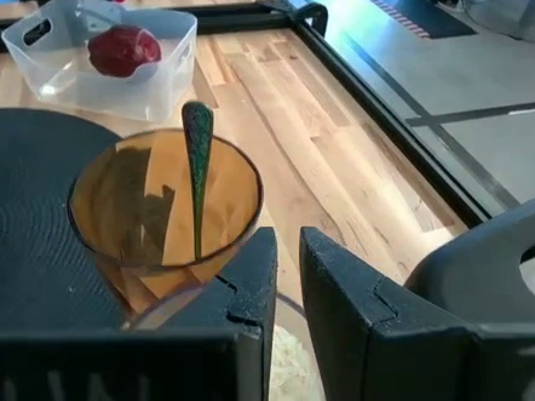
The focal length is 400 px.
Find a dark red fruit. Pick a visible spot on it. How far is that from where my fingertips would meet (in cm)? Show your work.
Where the fingertips would meet: pixel (295, 248), depth ≈ 10.9 cm
Dark red fruit: pixel (124, 50), depth ≈ 47.5 cm
Forward = object depth − fingertip depth = 47.5 − 10.9 = 36.6 cm
Right of the fingertips ≈ -17.1 cm
Down from the fingertips ≈ -17.6 cm
Straight-line distance = √(forward² + right² + down²) = √(36.6² + (-17.1)² + (-17.6)²) = 44.1 cm
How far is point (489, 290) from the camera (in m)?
0.154
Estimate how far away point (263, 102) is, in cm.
52.2
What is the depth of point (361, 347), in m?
0.062
